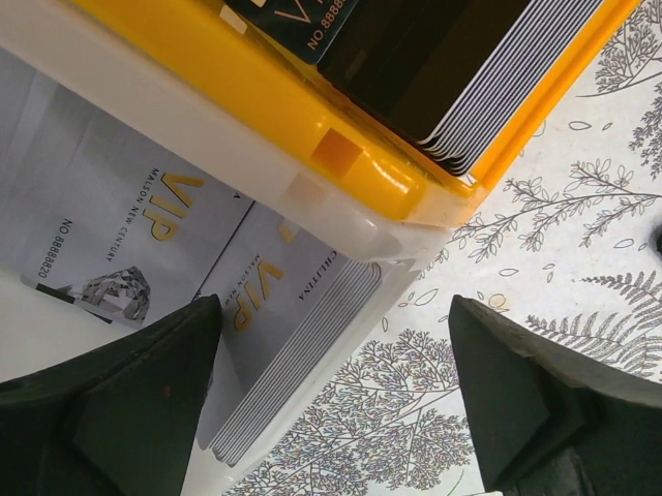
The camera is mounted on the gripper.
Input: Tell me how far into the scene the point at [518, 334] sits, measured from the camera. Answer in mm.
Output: Estimated at 106 millimetres.
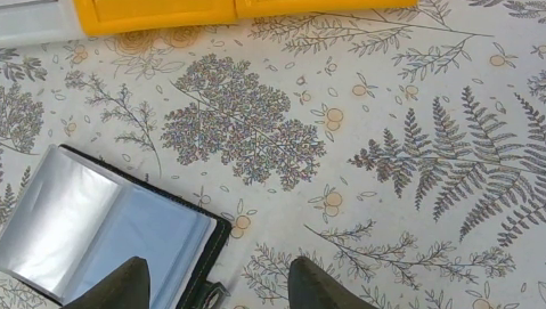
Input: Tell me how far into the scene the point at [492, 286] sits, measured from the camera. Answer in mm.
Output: Estimated at 288 millimetres.
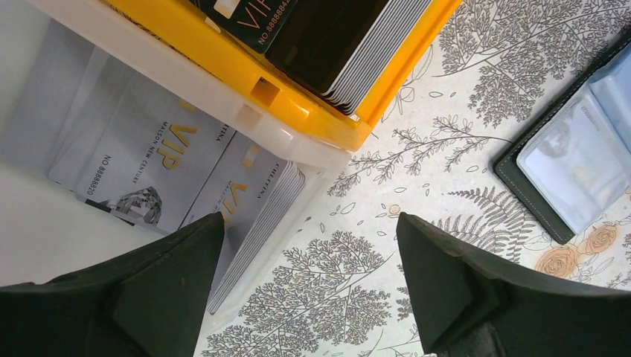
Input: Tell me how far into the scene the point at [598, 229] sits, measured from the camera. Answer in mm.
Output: Estimated at 253 millimetres.
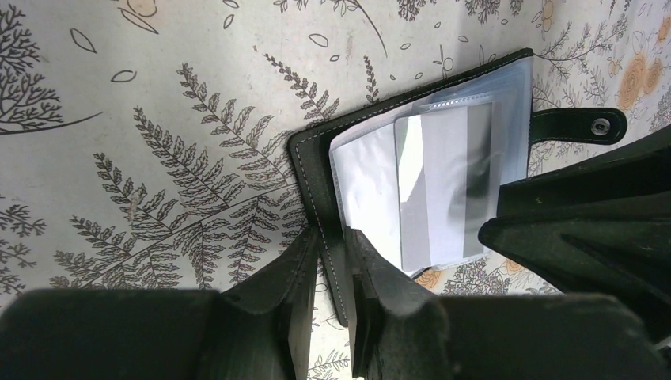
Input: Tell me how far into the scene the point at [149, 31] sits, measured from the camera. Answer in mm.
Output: Estimated at 100 millimetres.
